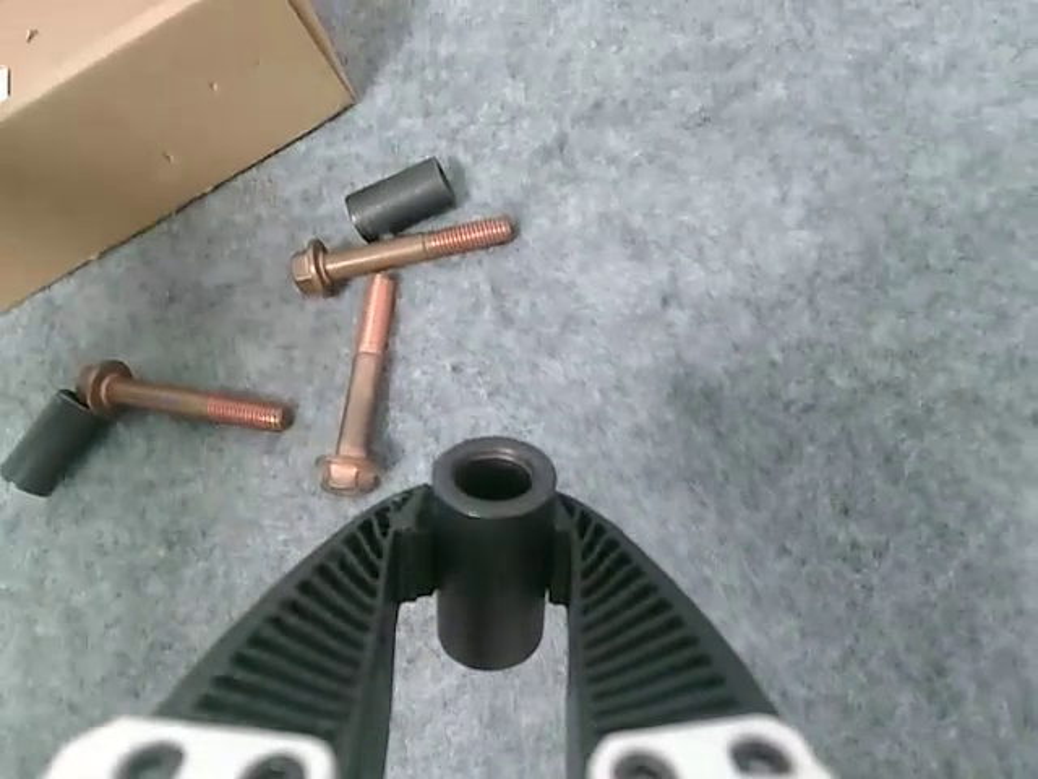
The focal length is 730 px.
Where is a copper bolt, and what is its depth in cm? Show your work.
Pixel: (106, 385)
Endpoints: (78, 385), (286, 404)
Apparent span = sqrt((286 - 78)**2 + (404 - 385)**2) = 209 px
True span ~ 7.3 cm
Distance = focal length * true span / apparent span = 730 * 7.3 / 209 = 25.5 cm
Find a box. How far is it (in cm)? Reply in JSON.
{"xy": [141, 101], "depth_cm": 23.9}
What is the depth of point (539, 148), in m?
0.262
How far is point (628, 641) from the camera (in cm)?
9.3
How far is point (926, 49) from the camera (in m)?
0.243
